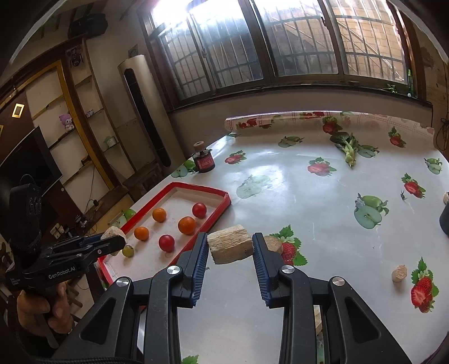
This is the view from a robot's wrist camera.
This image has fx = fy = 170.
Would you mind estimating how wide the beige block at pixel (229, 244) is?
~0.026 meters
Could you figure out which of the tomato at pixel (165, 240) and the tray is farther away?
the tray
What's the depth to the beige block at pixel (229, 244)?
~0.105 meters
